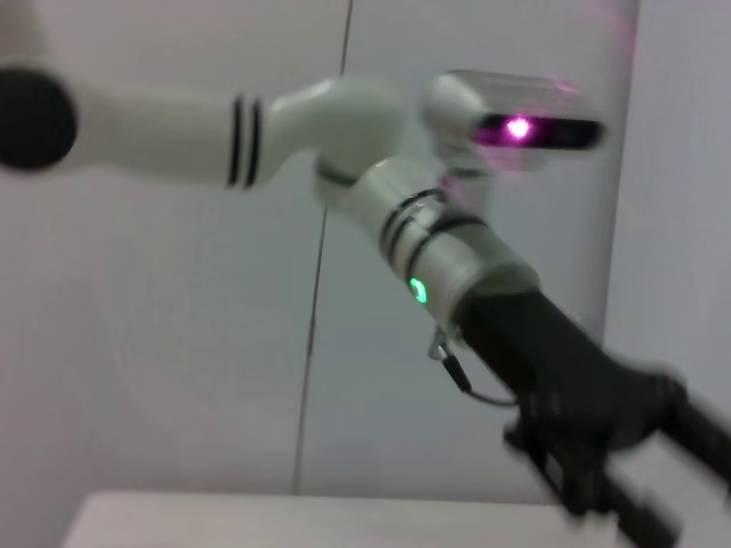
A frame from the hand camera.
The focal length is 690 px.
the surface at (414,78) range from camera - 72 cm
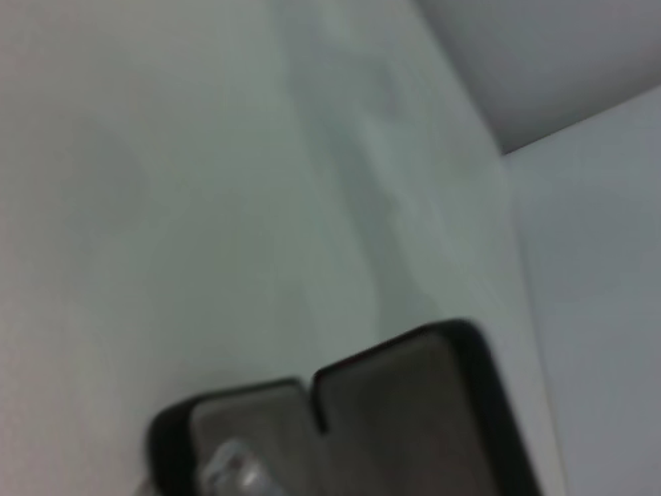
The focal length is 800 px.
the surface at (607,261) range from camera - 55 cm
